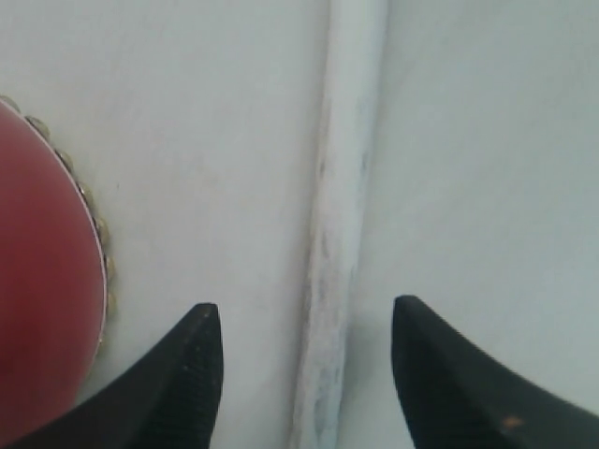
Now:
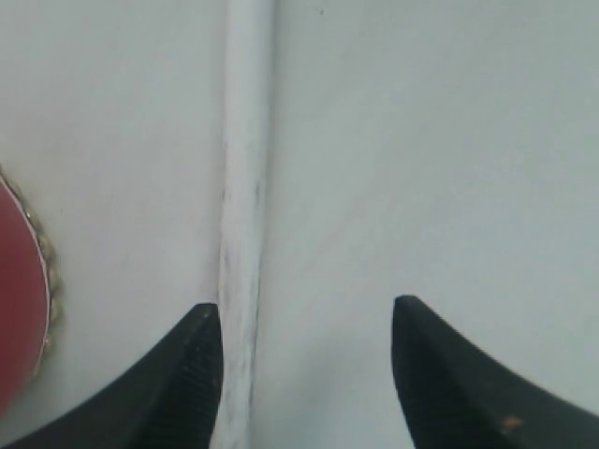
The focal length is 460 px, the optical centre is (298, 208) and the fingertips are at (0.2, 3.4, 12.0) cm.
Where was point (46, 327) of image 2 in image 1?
[102, 321]
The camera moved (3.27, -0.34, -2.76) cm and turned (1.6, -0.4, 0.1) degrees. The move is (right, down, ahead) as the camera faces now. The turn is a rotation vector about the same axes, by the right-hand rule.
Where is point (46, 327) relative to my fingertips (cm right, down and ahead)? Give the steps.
Same point in image 1: (102, 321)
Lens distortion: small
With the camera's turn undone = (102, 321) rotated by (-1.6, 0.4, -0.1) degrees = (105, 335)
Parallax in x = 105 - 46 = 59 px
Pixels from centre = 105 - 298 = -193 px
Depth = (focal length · move right - pixels from centre · move ahead) / parallax = (460 · 3.27 - (-193) · (-2.76)) / 59 = (1504.2 - 532.68) / 59 = 971.52 / 59 = 16.5 cm
Right of the camera = (x - centre x) · depth / focal length = (46 - 298) · 16.5 / 460 = -9.0 cm
Down from the camera = (y - centre y) · depth / focal length = (327 - 208) · 16.5 / 460 = 4.3 cm
From the fingertips = (right, down, depth) - fingertips = (-9.0, 4.3, 16.5) - (0.2, 3.4, 12.0) = (-9.2, 0.9, 4.5) cm
Between the fingers? no
